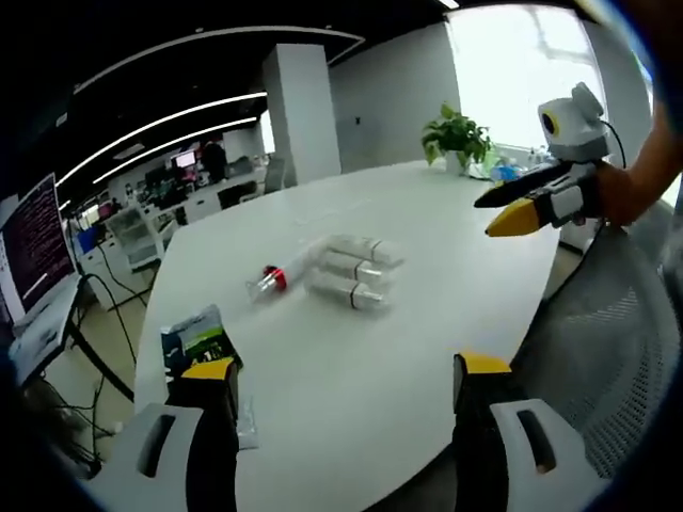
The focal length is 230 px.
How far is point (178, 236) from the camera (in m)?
0.757
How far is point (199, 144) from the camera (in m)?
4.122
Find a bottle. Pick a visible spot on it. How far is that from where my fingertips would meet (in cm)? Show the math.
Where the fingertips would meet: at (340, 343), depth ≈ 12.4 cm
Bottle: at (354, 293), depth ≈ 27.9 cm
Ahead = object depth - fingertip depth = 27.9 - 12.4 = 15.5 cm
Right of the fingertips ≈ 1.4 cm
Down from the fingertips ≈ -0.3 cm
Distance = √(ahead² + right² + down²) = √(15.5² + 1.4² + (-0.3)²) = 15.6 cm
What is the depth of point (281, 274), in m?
0.335
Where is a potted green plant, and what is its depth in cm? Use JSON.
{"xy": [454, 138], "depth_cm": 91.4}
